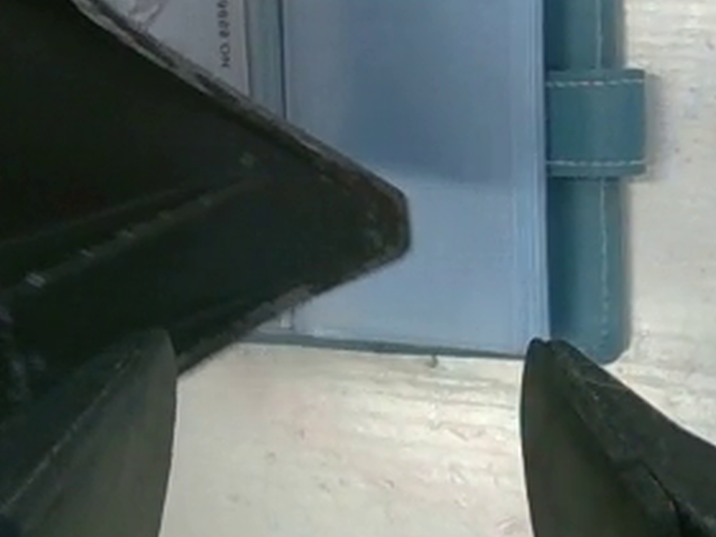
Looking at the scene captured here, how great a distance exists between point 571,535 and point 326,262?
0.085 m

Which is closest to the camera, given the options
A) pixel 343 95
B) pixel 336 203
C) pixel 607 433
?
pixel 607 433

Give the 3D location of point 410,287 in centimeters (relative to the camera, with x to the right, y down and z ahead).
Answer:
(1.1, 0.4, 24.1)

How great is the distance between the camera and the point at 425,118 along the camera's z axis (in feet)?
0.764

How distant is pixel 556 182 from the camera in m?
0.234

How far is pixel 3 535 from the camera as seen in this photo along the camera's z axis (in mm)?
81

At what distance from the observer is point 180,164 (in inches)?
6.74

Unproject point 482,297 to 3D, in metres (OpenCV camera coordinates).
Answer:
(0.026, 0.006, 0.236)

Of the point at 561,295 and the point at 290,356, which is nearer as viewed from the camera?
the point at 561,295

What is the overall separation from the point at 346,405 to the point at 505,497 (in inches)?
1.74

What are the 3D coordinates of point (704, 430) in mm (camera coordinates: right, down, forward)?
(74, 34, 237)

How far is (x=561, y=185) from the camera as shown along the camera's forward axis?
0.234 metres

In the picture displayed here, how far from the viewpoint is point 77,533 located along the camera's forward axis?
10.0 centimetres

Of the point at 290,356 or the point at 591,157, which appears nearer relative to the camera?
the point at 591,157

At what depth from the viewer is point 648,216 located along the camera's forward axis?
0.236 m

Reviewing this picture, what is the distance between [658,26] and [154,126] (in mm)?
116

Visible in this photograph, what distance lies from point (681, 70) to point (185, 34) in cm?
11.6

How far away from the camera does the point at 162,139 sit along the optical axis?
0.553 feet

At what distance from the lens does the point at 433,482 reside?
267 mm

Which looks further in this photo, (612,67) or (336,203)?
(612,67)

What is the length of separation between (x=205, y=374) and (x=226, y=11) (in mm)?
93

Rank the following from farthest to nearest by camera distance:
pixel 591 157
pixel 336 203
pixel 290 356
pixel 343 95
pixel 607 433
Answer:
1. pixel 290 356
2. pixel 343 95
3. pixel 591 157
4. pixel 336 203
5. pixel 607 433

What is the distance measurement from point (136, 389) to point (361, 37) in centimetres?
13.3
